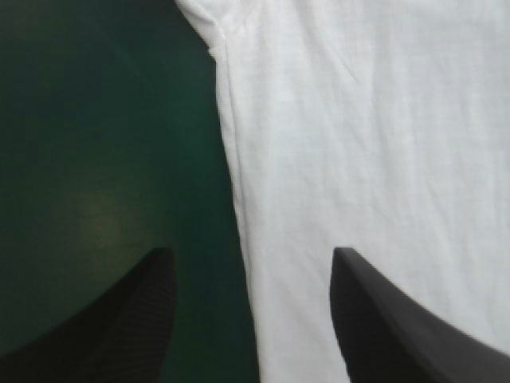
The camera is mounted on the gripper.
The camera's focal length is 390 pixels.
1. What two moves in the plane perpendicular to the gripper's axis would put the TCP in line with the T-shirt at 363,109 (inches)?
2.0 in right; 1.4 in up
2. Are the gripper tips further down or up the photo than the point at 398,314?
up
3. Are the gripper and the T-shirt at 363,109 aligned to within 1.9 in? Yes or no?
no
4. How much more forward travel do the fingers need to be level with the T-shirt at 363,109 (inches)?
~3.0 in
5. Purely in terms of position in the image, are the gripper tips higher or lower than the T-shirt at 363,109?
lower
